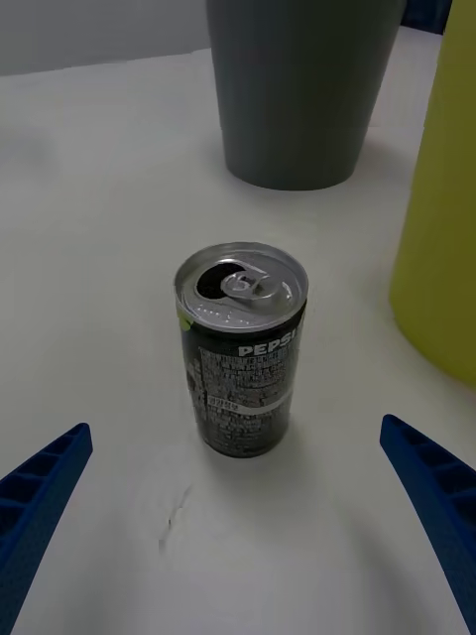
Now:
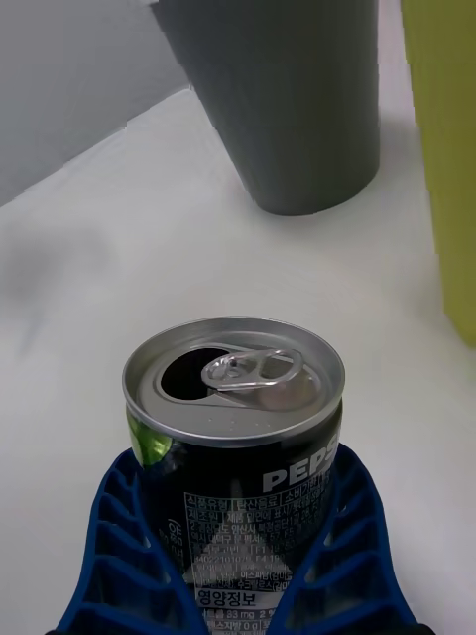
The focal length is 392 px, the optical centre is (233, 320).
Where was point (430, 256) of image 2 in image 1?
[386, 253]
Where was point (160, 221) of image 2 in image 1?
[122, 155]
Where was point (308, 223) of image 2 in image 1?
[277, 198]
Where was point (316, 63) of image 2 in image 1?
[338, 31]
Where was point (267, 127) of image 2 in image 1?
[270, 80]
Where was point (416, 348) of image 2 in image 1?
[358, 325]
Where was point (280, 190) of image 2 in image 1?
[259, 156]
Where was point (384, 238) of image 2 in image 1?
[346, 228]
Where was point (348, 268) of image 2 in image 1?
[307, 243]
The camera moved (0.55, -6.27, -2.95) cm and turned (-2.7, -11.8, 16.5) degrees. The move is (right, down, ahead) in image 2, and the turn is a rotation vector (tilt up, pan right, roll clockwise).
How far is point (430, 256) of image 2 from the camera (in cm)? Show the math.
Match in image 1: (386, 253)
Lens distortion: small
Without the rotation = (386, 253) rotated by (2.7, 11.8, -16.5) degrees = (458, 168)
Shift in y = 168 - 256 = -88 px
Pixels from centre = 168 - 320 = -152 px
Depth = (focal length * move down - pixels from centre * move ahead) / shift = (392 * (-6.27) - (-152) * (-2.95)) / (-88) = (-2457.84 - 448.4) / (-88) = -2906.24 / (-88) = 33.0 cm
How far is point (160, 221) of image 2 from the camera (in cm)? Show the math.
Match in image 1: (122, 155)
Lens distortion: small
Without the rotation = (122, 155) rotated by (2.7, 11.8, -16.5) degrees = (160, 168)
Shift in y = 168 - 221 = -53 px
Pixels from centre = 168 - 320 = -152 px
Depth = (focal length * move down - pixels from centre * move ahead) / shift = (392 * (-6.27) - (-152) * (-2.95)) / (-53) = (-2457.84 - 448.4) / (-53) = -2906.24 / (-53) = 54.8 cm
